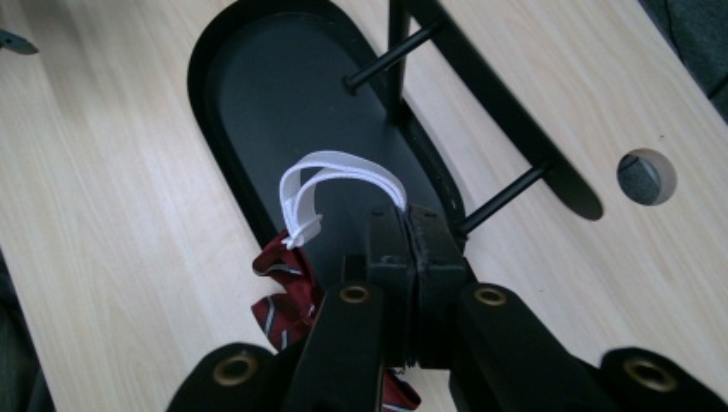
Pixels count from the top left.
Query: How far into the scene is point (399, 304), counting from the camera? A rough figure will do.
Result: 8 cm
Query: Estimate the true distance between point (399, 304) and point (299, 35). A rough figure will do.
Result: 32 cm
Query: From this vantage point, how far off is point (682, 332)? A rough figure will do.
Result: 29 cm
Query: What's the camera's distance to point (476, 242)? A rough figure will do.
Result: 31 cm
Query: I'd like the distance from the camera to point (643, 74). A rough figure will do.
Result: 33 cm
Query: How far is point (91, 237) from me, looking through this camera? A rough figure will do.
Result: 32 cm
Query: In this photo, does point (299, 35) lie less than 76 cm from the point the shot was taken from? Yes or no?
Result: yes
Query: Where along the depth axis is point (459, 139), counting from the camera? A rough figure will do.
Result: 32 cm
